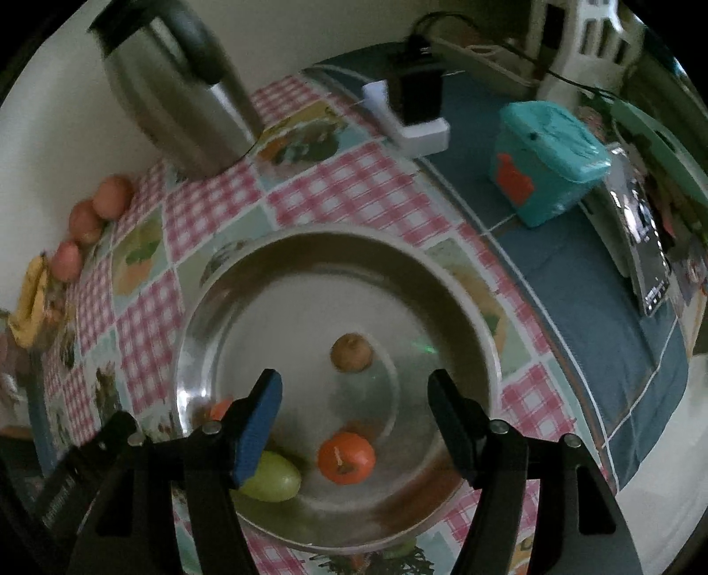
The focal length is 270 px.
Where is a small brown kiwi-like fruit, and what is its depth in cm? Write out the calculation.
Location: (352, 354)
Opposite edges: (333, 364), (368, 343)
Apparent span = √((368 - 333)² + (364 - 343)²) = 41 px
Actual span ≈ 2.6 cm
Distance = focal length × actual span / apparent span = 270 × 2.6 / 41 = 17.1 cm
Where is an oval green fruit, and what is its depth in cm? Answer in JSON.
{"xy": [276, 480], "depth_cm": 14.6}
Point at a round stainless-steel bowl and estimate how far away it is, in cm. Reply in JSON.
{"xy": [276, 306], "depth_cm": 20.6}
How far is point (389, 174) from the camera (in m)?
0.223
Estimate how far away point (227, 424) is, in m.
0.075
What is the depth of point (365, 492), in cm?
16.0
